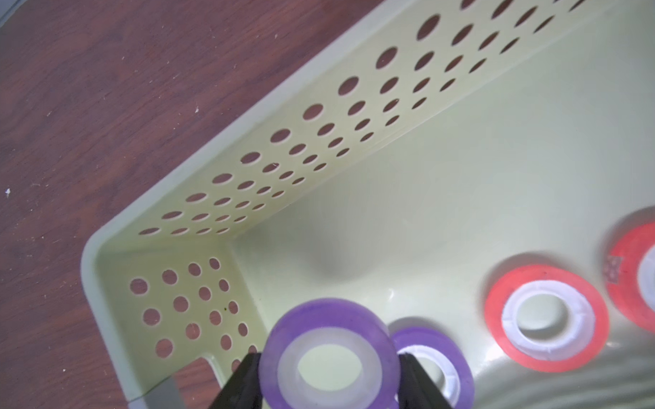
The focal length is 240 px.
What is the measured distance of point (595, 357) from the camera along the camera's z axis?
12.1 cm

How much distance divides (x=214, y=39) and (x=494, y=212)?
0.726 ft

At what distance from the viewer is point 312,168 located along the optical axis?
136mm

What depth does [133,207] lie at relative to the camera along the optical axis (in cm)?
9.5

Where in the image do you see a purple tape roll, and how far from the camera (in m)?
(329, 310), 0.080 m

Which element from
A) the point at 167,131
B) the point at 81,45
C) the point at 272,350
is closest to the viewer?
the point at 272,350

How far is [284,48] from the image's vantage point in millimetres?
173

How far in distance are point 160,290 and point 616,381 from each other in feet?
0.794

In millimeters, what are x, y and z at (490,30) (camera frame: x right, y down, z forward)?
(64, -63, 97)

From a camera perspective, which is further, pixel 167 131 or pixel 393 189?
pixel 167 131

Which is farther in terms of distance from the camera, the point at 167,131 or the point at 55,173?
the point at 55,173

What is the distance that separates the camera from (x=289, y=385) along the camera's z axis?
0.265ft

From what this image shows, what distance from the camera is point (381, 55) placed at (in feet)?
0.270

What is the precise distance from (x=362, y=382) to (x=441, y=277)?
8.1 cm

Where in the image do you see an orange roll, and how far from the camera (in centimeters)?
(546,277), 12.1 centimeters

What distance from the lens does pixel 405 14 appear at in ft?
0.236

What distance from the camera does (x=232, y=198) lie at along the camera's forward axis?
12.2 cm

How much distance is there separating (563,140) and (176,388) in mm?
223

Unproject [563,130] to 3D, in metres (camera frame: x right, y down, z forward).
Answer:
(0.125, -0.036, 0.128)
